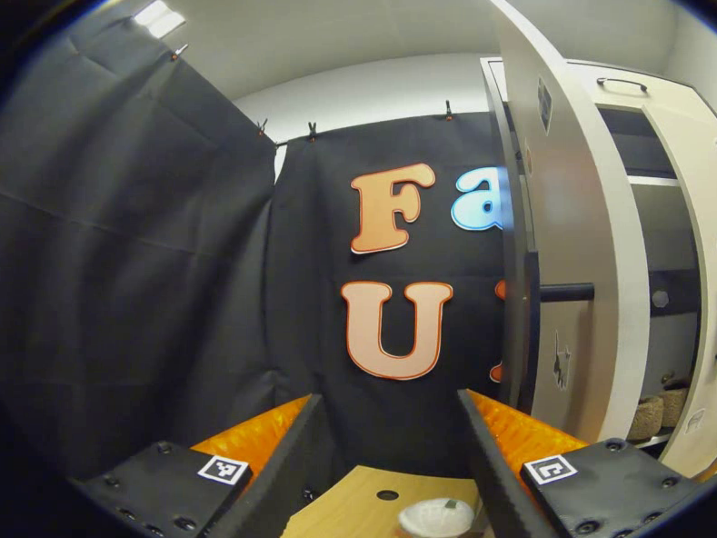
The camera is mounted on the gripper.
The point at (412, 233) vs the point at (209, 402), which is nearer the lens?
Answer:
That would be the point at (209, 402).
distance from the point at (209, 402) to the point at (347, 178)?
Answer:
Around 927 mm.
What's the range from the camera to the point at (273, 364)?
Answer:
Close to 871 mm.
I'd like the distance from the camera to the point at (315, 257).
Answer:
The point at (315, 257) sits about 993 mm away.
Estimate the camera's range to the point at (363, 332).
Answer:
Depth: 886 mm.
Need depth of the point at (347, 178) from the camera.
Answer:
It's about 988 mm away.
